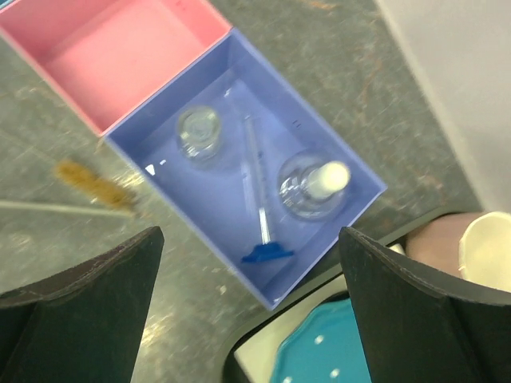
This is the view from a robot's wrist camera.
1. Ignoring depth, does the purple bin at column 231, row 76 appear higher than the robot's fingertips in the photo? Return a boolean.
True
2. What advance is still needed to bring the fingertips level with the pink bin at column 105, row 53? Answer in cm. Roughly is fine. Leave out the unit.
28
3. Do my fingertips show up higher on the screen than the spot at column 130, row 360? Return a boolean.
True
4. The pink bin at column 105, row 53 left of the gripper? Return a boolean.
True
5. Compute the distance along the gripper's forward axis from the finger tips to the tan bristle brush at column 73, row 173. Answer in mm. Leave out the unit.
150
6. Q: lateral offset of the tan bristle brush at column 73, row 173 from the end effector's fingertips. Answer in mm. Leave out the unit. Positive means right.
-189
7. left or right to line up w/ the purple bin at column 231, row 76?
left
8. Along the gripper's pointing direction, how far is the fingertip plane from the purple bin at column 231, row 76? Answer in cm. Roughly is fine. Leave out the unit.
27
